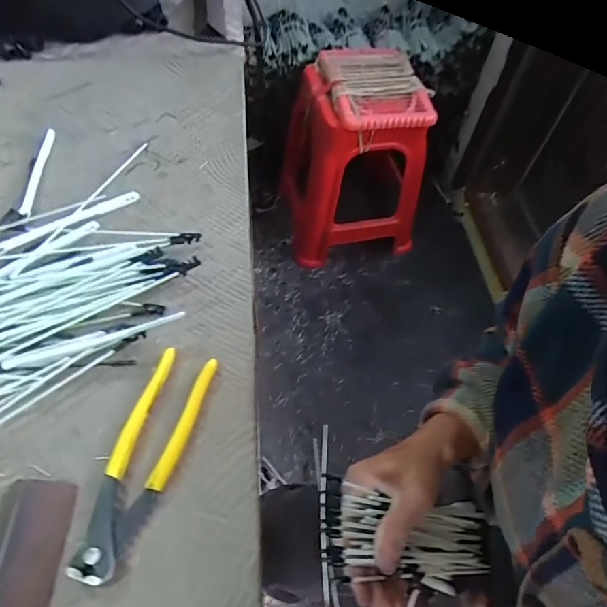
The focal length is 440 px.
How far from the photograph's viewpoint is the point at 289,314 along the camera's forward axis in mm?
1303

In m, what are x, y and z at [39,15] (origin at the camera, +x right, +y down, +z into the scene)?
(-0.400, -0.435, 0.664)

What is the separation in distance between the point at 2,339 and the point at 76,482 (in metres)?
0.136

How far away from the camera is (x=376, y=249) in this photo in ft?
4.675

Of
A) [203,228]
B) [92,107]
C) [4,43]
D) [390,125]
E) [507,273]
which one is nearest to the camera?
[203,228]

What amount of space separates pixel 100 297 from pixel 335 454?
32.71 inches

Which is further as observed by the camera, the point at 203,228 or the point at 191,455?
the point at 203,228

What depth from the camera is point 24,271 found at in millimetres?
394

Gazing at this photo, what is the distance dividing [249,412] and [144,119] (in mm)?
440

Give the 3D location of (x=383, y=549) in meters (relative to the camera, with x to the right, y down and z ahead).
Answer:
(0.051, 0.158, 0.283)

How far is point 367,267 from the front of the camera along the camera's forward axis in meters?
1.423

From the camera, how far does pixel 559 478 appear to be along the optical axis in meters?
0.252

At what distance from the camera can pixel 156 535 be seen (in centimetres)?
29.8

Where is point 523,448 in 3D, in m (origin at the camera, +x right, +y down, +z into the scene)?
(0.153, 0.101, 0.305)

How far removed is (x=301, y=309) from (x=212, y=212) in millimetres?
878

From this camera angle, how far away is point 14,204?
1.552ft

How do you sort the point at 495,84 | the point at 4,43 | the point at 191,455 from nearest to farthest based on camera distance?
the point at 191,455, the point at 4,43, the point at 495,84

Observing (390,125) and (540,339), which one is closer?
(540,339)

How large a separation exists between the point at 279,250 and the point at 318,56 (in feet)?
1.947

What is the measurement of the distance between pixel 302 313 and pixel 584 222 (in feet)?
3.540

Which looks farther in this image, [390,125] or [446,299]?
[446,299]

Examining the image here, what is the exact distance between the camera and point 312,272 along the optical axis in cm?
142.2

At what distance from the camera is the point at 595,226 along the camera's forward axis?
0.264 metres
